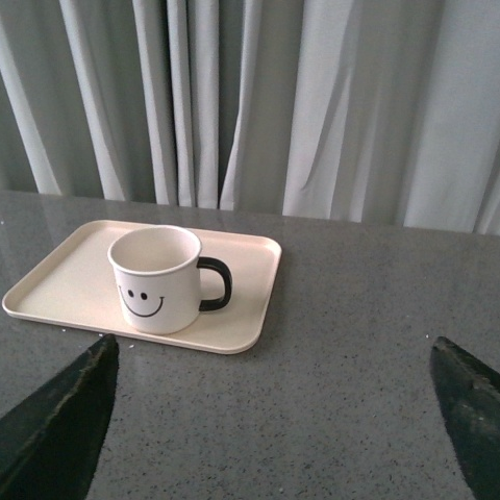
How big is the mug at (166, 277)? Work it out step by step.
Actual span ≈ 11.1 cm
Opposite edges: (117, 290), (223, 263)
Span in the image = √((223 - 117)² + (290 - 263)²) = 109 px
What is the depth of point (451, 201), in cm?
60.1
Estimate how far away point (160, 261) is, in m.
0.48
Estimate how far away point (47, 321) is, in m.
0.45
